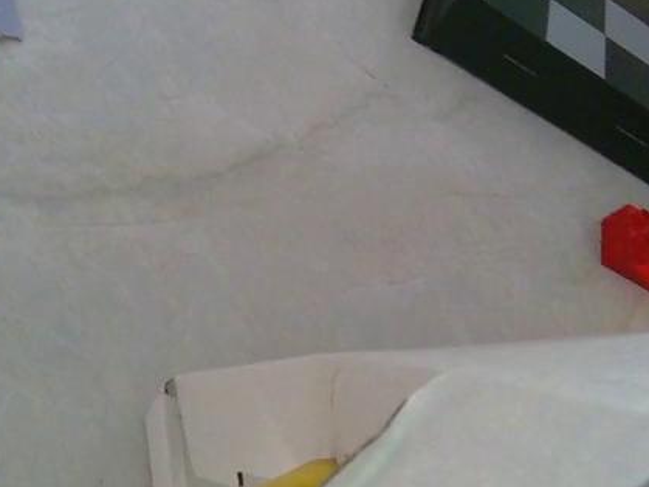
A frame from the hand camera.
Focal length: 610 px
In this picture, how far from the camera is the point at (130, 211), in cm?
22 cm
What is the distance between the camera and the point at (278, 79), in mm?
281 mm
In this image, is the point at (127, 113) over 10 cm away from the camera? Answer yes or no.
yes
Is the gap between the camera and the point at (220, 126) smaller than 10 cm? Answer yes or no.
no
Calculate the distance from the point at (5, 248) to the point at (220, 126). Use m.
0.10 m
